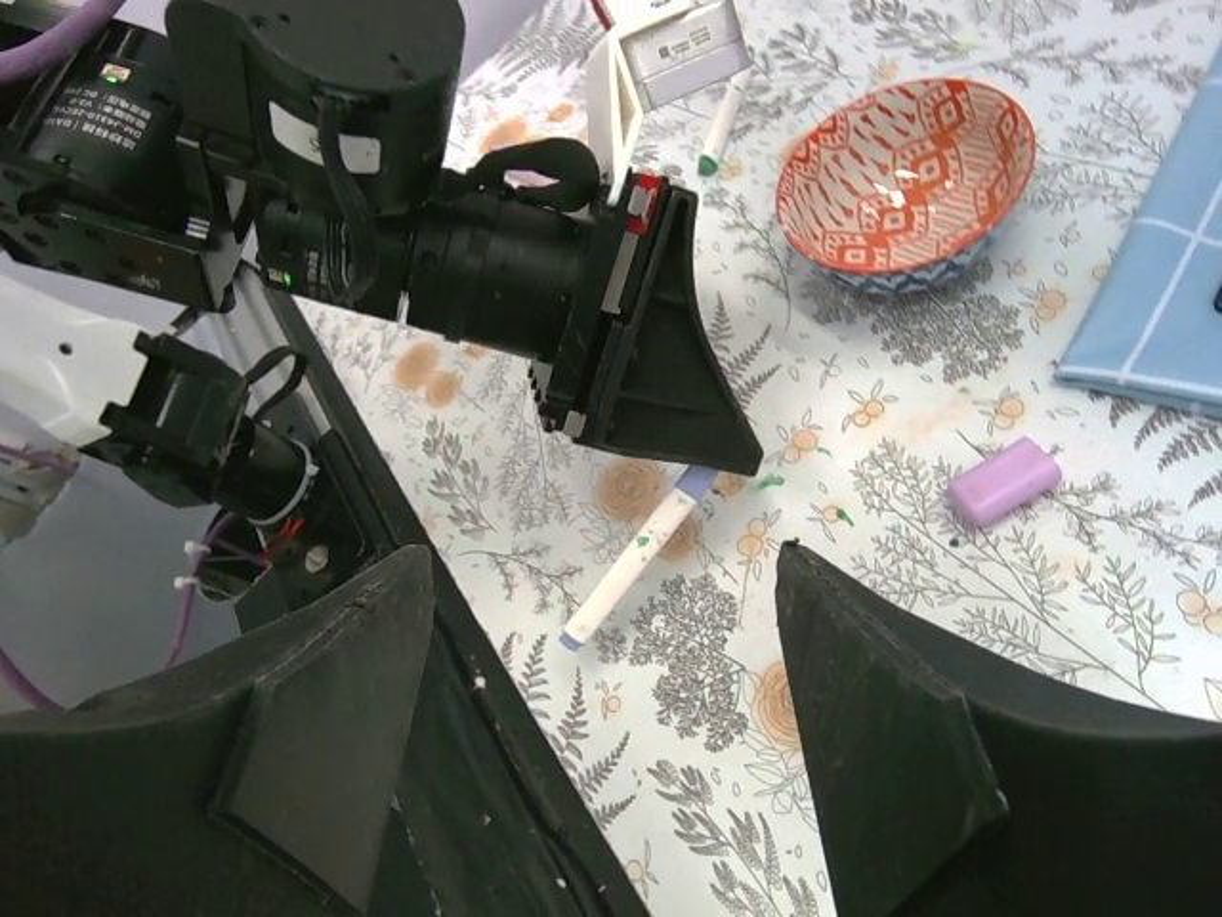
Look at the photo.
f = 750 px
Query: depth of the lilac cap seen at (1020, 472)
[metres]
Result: 0.308 metres
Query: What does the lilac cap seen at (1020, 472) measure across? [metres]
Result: 0.023 metres
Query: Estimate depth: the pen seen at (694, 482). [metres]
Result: 0.335 metres
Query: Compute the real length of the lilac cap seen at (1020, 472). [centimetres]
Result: 4.2 centimetres
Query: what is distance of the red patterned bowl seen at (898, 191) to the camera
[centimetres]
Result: 40.2 centimetres
